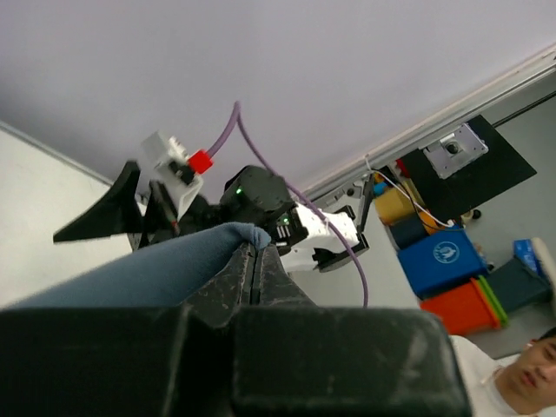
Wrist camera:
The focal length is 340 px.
the point at (91, 95) z-depth: 615 mm.
deeper of the point at (170, 36) and the point at (76, 380): The point at (170, 36).
Euclidean distance the point at (91, 95) to the point at (233, 78): 260 mm.
